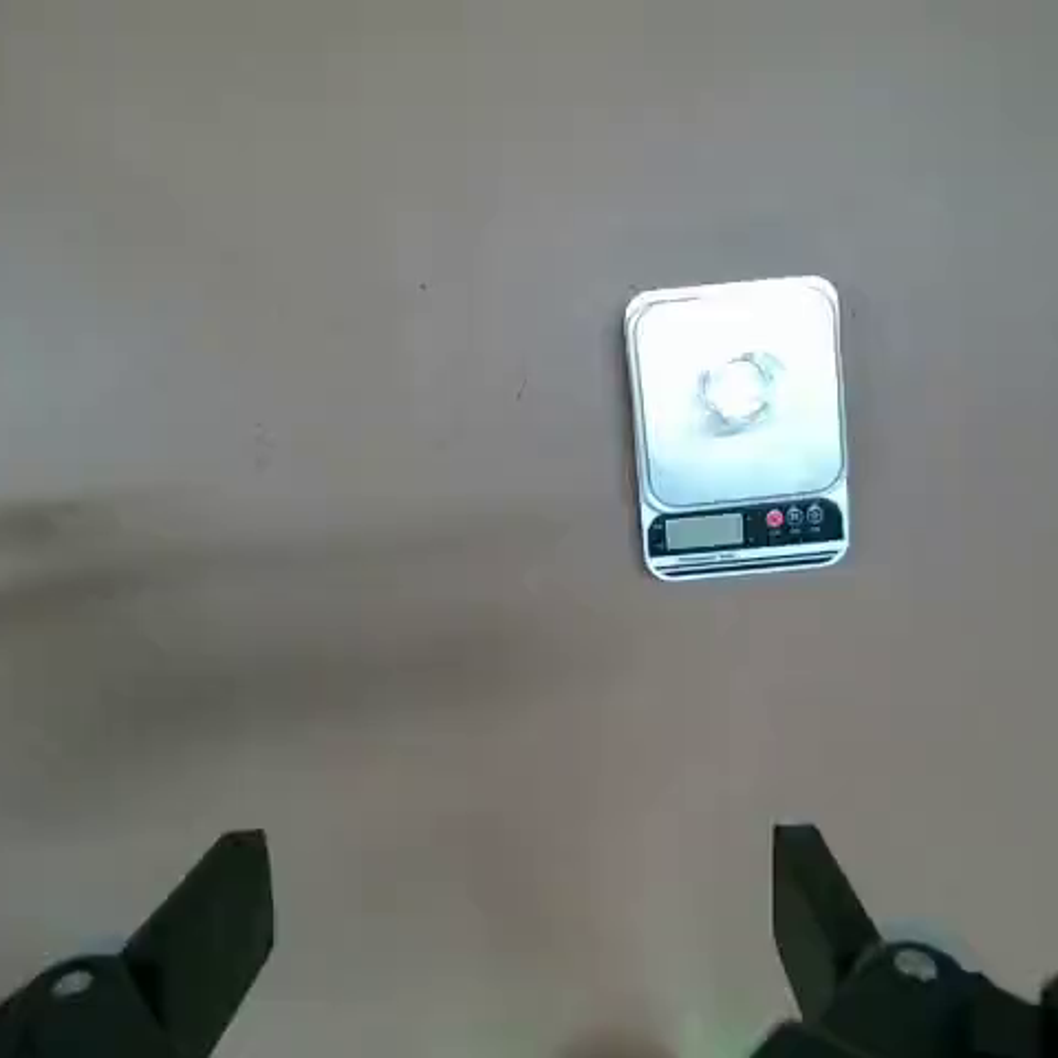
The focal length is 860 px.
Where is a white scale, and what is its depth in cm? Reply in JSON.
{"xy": [732, 362], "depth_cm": 57.8}
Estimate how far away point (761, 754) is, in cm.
65.5
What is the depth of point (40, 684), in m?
0.649
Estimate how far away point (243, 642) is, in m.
0.643
